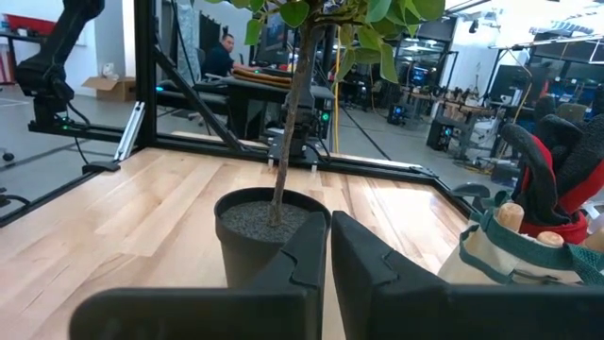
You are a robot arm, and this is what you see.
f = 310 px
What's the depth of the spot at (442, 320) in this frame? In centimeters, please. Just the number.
3.9
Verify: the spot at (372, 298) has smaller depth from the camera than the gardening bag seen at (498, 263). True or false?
True.
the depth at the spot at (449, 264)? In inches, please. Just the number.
11.7
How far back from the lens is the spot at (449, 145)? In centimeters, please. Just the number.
518.0
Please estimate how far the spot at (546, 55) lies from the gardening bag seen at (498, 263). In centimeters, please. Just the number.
595.3
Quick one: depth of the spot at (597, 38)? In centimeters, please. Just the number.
431.7
